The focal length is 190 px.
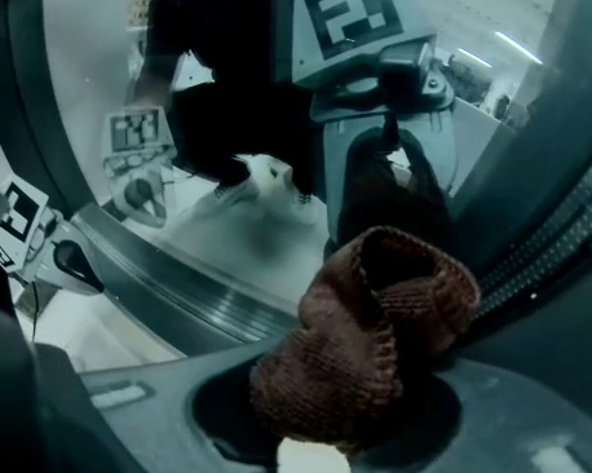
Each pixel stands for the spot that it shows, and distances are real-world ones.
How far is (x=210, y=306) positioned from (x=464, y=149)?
0.713m

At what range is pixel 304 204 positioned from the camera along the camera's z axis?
2.502 feet

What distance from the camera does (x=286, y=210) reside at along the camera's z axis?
30.57 inches

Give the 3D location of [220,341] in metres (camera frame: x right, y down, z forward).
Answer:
(-0.140, 0.186, 0.325)

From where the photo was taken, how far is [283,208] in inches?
30.80

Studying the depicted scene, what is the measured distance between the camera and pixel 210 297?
376 mm

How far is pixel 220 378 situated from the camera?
0.209 ft

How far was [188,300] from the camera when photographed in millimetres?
369

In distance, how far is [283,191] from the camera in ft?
2.804

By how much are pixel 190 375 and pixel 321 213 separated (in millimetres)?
729

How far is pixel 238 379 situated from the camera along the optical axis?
7.0cm

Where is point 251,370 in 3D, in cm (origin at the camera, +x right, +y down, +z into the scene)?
(-2.1, 5.8, 7.6)
